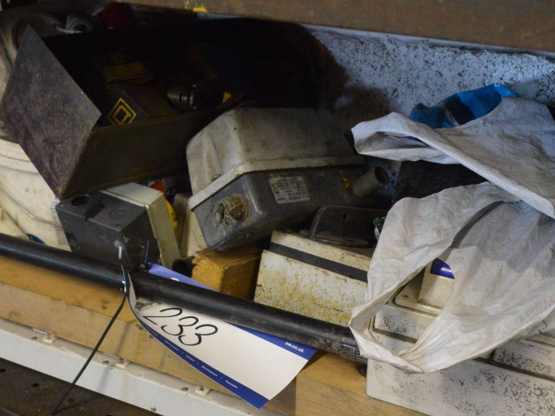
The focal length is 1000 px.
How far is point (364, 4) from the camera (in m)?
0.859
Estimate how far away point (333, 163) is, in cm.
132.0
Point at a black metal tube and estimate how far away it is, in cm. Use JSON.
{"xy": [141, 282], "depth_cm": 127.6}
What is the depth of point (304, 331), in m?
1.148
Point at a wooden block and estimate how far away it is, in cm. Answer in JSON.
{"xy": [137, 346], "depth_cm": 129.6}
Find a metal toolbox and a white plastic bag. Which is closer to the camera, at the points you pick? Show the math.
Metal toolbox: at (114, 127), depth ≈ 130.6 cm
White plastic bag: at (502, 235), depth ≈ 105.6 cm
Compare the depths: 105.6 < 130.6
Closer to the camera: white plastic bag
